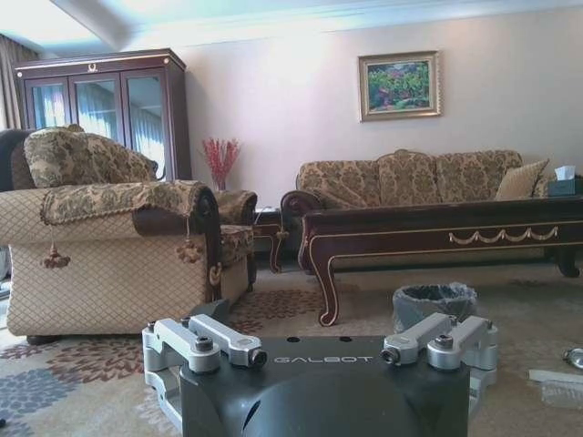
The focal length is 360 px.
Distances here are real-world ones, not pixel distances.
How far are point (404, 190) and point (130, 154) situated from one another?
2314 mm

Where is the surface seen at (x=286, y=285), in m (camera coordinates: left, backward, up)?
(0.046, -2.465, -0.424)

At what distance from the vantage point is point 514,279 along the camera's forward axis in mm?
2246

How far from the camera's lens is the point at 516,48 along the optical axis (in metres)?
3.466

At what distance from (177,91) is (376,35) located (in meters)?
2.053

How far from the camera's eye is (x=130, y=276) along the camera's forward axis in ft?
4.796

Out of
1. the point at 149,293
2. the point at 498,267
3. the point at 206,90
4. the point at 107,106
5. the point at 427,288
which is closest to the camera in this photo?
the point at 427,288

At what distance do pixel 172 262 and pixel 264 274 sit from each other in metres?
1.483

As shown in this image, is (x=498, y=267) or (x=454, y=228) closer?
(x=454, y=228)

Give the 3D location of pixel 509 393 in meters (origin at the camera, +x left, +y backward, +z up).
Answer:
(-0.589, -0.970, -0.463)

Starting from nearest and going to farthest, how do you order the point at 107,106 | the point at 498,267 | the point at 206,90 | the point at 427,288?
the point at 427,288 → the point at 498,267 → the point at 107,106 → the point at 206,90

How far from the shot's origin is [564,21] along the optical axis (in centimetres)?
342.5

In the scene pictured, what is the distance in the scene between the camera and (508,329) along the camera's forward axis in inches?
56.32

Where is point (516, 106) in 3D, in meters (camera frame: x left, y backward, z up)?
(-2.182, -3.489, 1.145)

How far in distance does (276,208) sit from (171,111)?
146.6cm

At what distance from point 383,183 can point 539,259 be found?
1.369 metres

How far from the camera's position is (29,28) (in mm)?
3262

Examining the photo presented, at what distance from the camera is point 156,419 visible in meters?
0.940

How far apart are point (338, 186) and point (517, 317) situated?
5.458ft

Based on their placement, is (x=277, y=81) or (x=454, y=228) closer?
(x=454, y=228)

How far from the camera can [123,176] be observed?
1.891 m

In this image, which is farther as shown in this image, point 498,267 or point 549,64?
point 549,64

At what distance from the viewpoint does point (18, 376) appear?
124.4 cm
